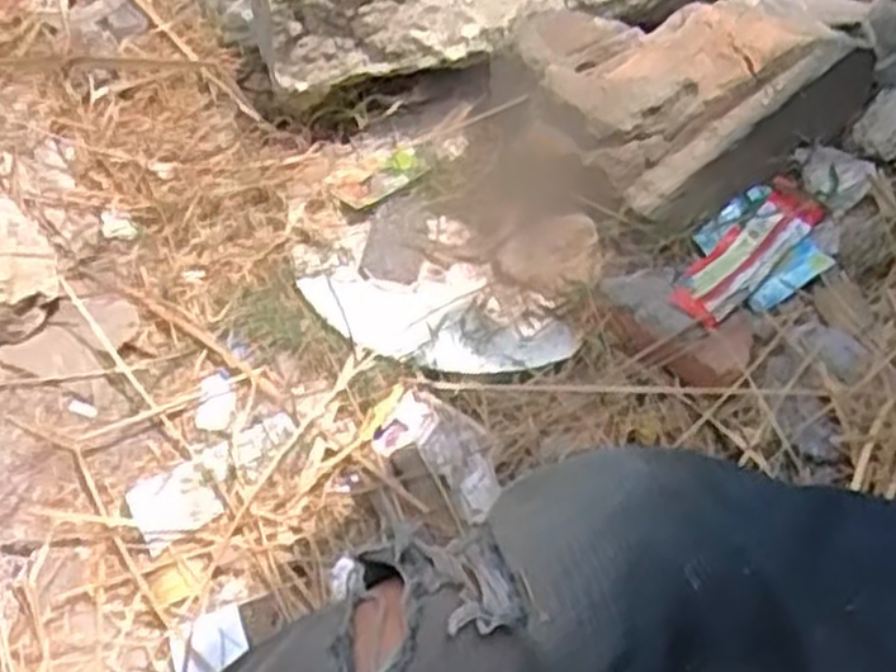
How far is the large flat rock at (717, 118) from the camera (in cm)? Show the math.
Edges: (517, 51), (873, 51)
Actual span ≈ 36.0 cm
Span in pixels = 873 - 517 = 356 px
Focal length ≈ 1010 px
Distance from the camera = focal length * actual span / span in pixels = 1010 * 36.0 / 356 = 102.1 cm
